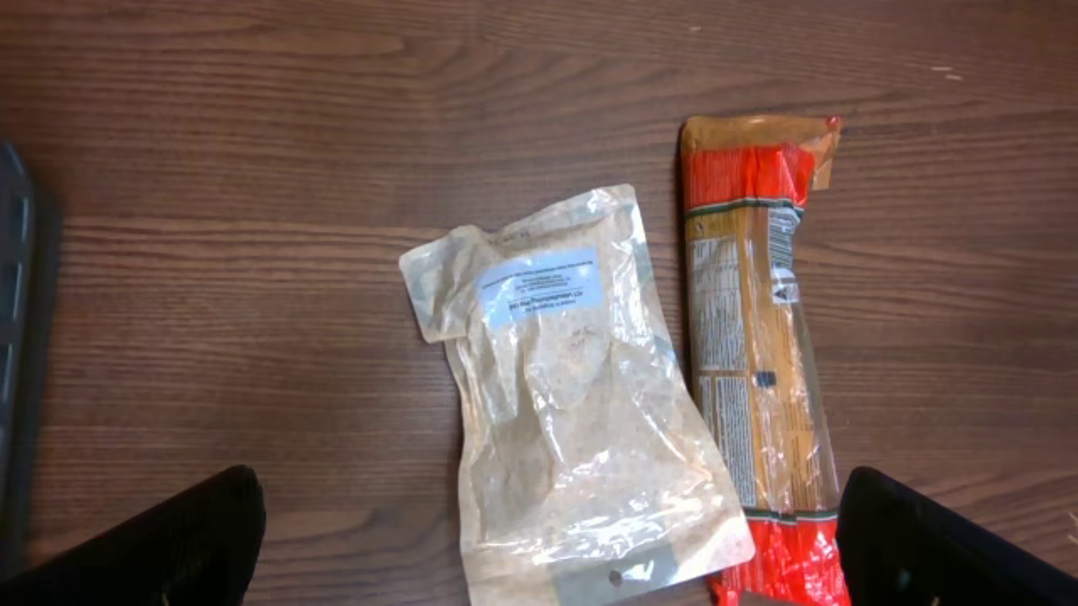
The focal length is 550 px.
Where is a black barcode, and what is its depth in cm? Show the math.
Location: (780, 216)
Endpoints: (783, 207), (783, 268)
Apparent size = 268 - 207 = 61 px
Actual size ≈ 3.5 cm
Depth = focal length · actual size / apparent size = 550 · 3.5 / 61 = 31.6 cm
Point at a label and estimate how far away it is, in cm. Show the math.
Location: (544, 283)
Endpoints: (533, 256), (545, 312)
Apparent size = √((545 - 533)² + (312 - 256)²) = 57 px
Actual size ≈ 3.2 cm
Depth = focal length · actual size / apparent size = 550 · 3.2 / 57 = 30.9 cm
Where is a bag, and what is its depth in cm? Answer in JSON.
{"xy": [600, 510], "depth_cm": 29.7}
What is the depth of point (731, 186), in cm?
32.4
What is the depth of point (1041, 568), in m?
0.060
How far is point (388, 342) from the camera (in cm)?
31.8
